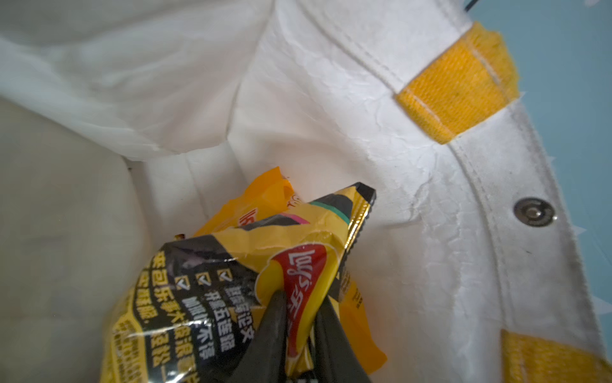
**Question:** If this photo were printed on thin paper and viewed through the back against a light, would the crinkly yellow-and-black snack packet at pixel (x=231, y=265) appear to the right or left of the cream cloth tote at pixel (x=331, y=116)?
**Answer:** right

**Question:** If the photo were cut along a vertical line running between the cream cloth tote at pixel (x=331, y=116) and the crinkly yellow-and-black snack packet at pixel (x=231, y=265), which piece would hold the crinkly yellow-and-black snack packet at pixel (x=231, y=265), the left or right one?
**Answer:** left

